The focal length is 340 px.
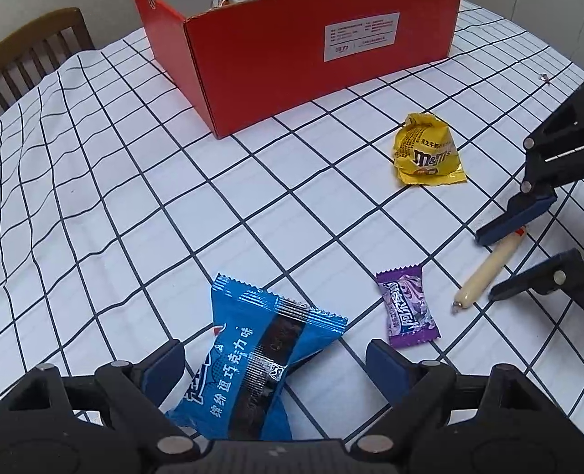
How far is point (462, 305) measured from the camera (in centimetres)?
17.2

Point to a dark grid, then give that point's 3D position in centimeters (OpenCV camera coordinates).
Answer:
(97,233), at (-14.0, -0.5, 21.9)

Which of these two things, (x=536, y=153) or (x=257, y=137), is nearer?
(x=536, y=153)

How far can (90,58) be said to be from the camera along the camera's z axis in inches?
14.93

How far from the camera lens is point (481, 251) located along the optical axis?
195 millimetres

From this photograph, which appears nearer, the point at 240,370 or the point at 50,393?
the point at 50,393

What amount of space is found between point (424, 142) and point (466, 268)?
3.29 inches

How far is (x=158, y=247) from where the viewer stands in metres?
0.209

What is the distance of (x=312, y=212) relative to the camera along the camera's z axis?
217 mm

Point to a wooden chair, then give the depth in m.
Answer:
(24, 60), 0.686 m

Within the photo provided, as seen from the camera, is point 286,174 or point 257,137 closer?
point 286,174

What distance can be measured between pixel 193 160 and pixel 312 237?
11.4 centimetres

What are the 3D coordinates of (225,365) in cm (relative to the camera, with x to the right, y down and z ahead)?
(-2.7, 5.3, 13.2)

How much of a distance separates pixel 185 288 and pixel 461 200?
19.1 centimetres

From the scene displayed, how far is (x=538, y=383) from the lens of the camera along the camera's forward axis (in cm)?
14.7

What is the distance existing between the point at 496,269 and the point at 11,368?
0.332m

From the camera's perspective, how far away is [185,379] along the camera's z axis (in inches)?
6.46

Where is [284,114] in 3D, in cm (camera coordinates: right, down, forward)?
(-0.6, -10.1, 26.9)

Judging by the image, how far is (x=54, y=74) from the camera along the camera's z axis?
361mm
